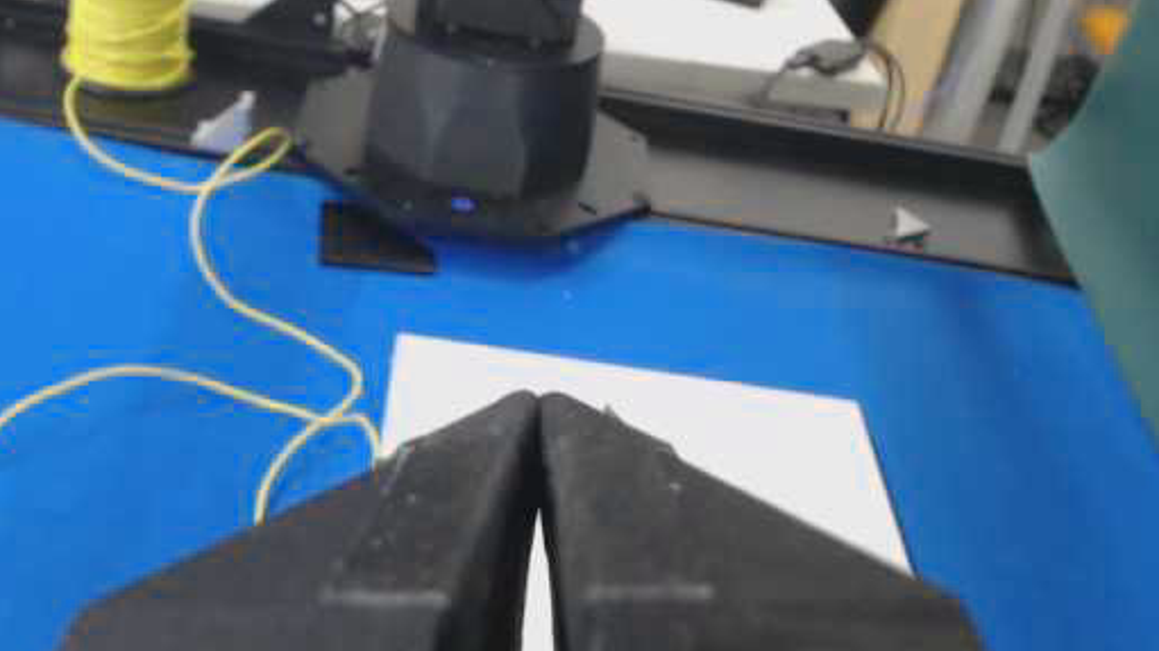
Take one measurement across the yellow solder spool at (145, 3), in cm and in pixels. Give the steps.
Actual size ≈ 6.6 cm
Endpoints: (69, 0), (189, 6)
Size in pixels = √((189 − 69)² + (6 − 0)²) = 120 px
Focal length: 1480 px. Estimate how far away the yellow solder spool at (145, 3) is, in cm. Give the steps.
Distance = focal length × actual size ÷ size in pixels = 1480 × 6.6 ÷ 120 = 81.4 cm
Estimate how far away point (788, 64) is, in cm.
114.1
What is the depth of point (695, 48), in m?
1.13
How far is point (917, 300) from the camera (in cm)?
81.0
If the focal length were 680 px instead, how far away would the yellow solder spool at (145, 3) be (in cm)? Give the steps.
Distance = focal length × actual size ÷ size in pixels = 680 × 6.6 ÷ 120 = 37.4 cm
